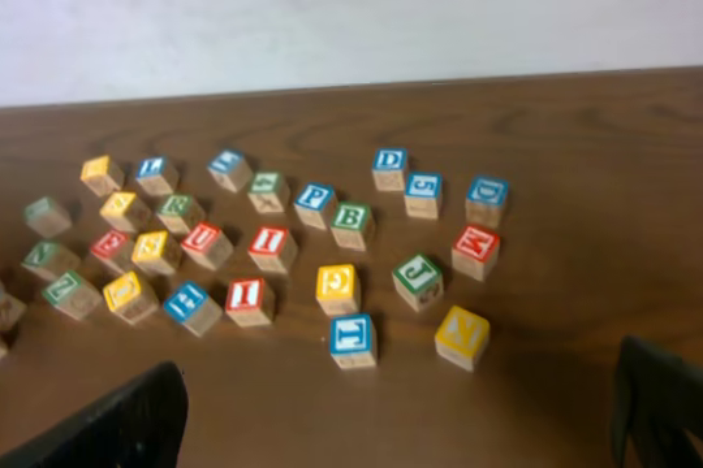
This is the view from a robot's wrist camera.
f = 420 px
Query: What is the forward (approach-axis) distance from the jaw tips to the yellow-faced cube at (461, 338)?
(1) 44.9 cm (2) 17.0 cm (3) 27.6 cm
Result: 2
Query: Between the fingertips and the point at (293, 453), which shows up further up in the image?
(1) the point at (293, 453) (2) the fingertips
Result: 2
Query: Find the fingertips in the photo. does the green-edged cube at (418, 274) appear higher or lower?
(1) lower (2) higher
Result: 2
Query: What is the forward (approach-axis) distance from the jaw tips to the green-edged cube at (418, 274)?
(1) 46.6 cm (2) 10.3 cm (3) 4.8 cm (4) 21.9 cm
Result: 4
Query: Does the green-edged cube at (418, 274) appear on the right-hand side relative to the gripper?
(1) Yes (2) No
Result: 1
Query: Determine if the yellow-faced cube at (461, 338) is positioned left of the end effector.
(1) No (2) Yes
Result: 1
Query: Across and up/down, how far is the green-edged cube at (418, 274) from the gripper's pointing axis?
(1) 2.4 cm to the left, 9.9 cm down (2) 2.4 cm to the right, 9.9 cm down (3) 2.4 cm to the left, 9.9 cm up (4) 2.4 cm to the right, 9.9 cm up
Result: 2
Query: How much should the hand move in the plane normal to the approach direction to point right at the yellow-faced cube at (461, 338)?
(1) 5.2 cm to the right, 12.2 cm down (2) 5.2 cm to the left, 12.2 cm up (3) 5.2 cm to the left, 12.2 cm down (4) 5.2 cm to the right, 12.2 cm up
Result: 1
